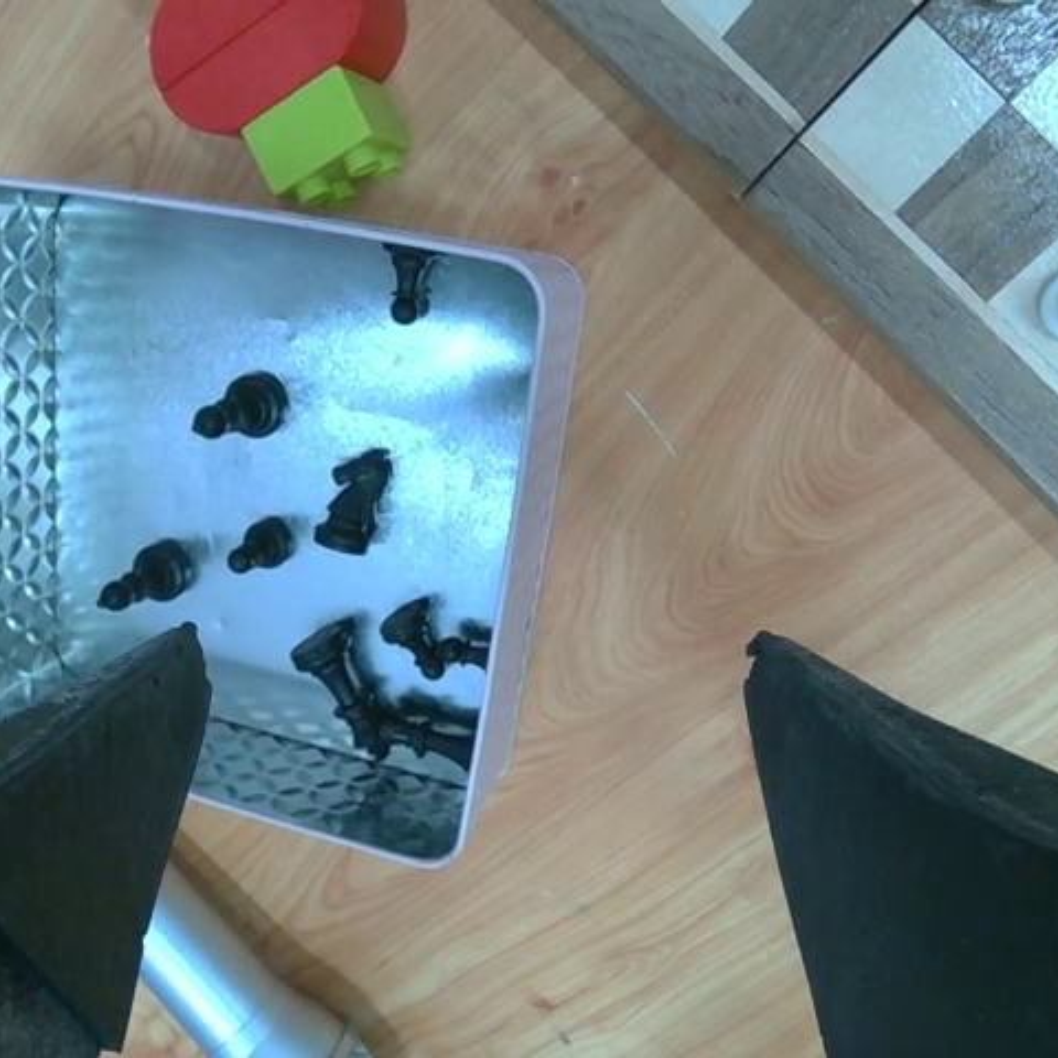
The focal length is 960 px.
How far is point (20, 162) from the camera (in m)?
0.301
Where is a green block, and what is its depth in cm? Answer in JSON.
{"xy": [327, 142], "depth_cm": 24.3}
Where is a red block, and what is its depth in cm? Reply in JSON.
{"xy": [236, 49], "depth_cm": 24.2}
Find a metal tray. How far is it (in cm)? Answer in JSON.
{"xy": [126, 296], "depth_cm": 30.1}
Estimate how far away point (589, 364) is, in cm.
27.1
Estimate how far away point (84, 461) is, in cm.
32.2
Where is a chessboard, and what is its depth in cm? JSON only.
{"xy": [970, 175], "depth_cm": 21.1}
